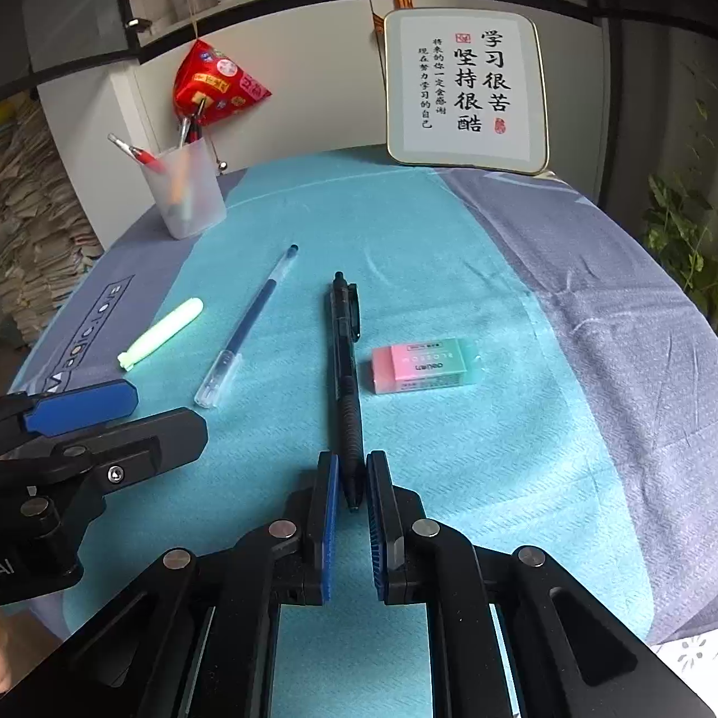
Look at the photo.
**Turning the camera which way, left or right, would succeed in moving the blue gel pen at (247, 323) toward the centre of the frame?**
left

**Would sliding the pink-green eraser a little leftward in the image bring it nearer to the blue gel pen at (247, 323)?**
yes

